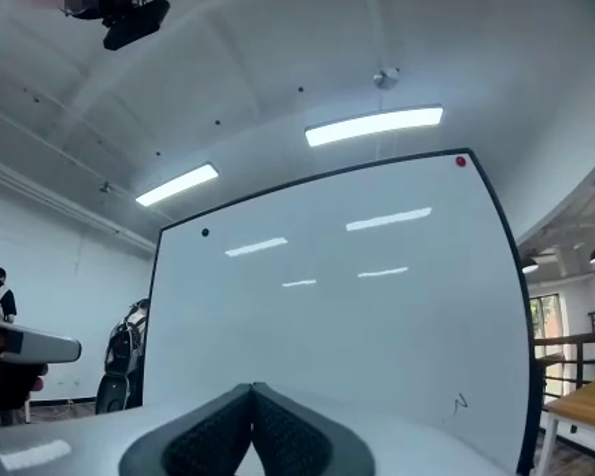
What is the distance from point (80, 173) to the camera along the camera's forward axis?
7.007 ft

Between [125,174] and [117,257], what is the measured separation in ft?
4.540

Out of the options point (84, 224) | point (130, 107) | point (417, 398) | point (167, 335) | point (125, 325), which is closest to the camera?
point (417, 398)

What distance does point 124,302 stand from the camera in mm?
2515

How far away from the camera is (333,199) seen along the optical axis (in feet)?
1.985

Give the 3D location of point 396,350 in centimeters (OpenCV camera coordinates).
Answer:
(22.2, 22.7, 39.6)

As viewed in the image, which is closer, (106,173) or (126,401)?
(126,401)

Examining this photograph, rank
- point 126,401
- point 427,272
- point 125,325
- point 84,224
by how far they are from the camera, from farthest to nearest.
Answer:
point 84,224, point 125,325, point 126,401, point 427,272

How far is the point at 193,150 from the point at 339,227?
9.238 feet

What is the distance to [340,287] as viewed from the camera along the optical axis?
491mm

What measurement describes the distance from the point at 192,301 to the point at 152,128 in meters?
2.752

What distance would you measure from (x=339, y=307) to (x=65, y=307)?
11.561ft

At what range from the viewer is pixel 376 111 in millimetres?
1622

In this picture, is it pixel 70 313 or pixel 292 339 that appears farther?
pixel 70 313

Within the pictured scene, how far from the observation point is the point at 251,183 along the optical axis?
3.034 m

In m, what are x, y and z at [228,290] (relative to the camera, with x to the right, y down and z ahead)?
(-0.203, 0.152, 0.576)

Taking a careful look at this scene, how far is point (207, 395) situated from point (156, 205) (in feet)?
11.699

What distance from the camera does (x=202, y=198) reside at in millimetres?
3159

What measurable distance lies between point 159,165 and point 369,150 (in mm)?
2937

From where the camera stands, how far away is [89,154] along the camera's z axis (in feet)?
7.019

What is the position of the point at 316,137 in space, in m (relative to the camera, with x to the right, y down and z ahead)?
(0.176, -0.855, 1.780)

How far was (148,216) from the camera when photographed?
317.5 centimetres

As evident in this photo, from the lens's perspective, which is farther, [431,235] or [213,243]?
[213,243]
